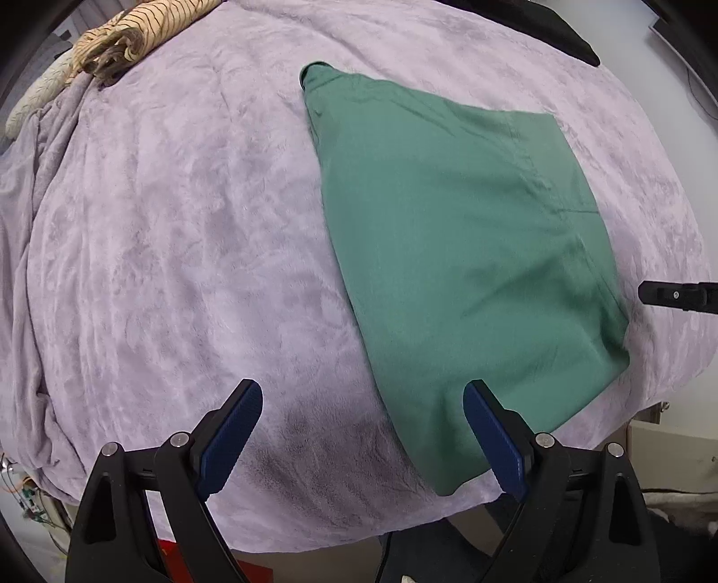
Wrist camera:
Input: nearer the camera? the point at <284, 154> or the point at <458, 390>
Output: The point at <458, 390>
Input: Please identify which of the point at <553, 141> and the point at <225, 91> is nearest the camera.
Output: The point at <553, 141>
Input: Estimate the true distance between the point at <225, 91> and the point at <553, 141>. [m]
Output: 0.371 meters
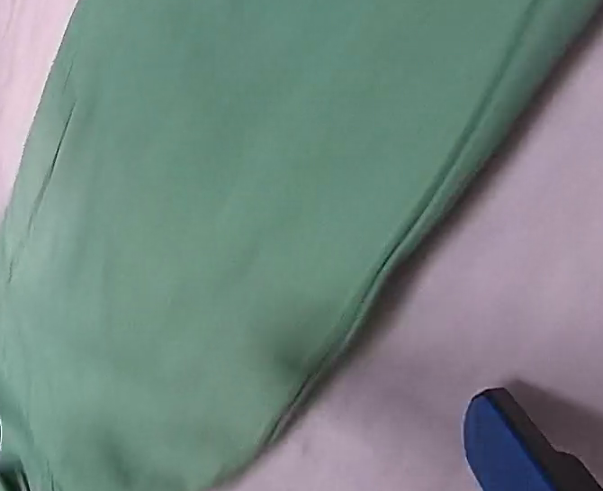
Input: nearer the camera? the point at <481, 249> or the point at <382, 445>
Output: The point at <481, 249>
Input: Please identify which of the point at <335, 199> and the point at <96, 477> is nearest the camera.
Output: The point at <335, 199>
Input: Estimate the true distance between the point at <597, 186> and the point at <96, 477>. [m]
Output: 0.253 meters
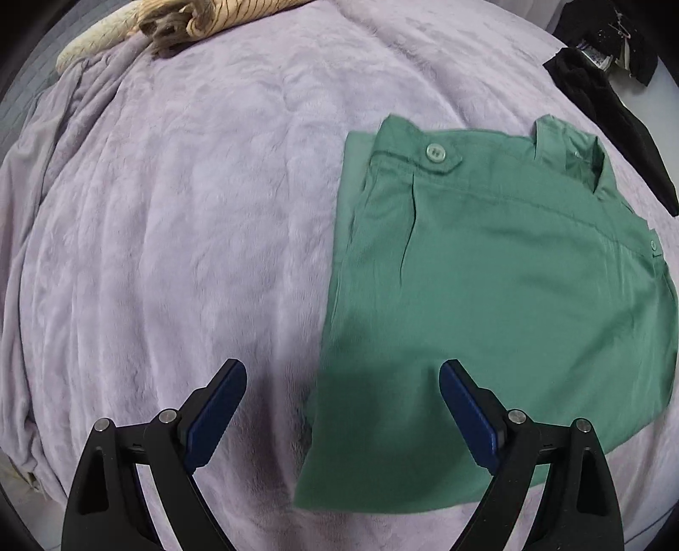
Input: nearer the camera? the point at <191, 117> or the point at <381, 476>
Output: The point at <381, 476>
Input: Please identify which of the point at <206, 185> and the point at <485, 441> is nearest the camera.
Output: The point at <485, 441>
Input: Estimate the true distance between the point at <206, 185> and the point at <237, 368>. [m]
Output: 0.148 meters
